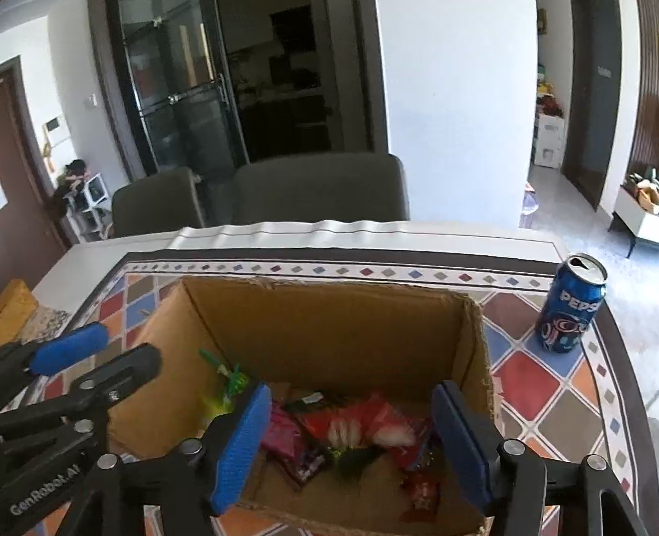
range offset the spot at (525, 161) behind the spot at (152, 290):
52.5 centimeters.
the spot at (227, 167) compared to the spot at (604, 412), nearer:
The spot at (604, 412).
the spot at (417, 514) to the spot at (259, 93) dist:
361.3 centimeters.
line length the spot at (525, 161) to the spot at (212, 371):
129.6 centimeters.
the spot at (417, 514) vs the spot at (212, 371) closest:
The spot at (417, 514).
